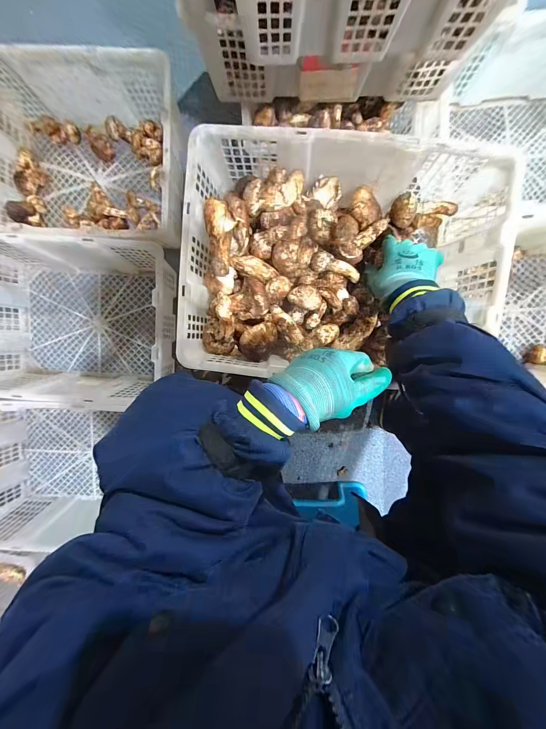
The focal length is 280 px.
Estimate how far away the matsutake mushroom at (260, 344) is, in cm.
46.7
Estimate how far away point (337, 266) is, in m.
0.468
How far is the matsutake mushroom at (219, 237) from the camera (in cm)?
44.1
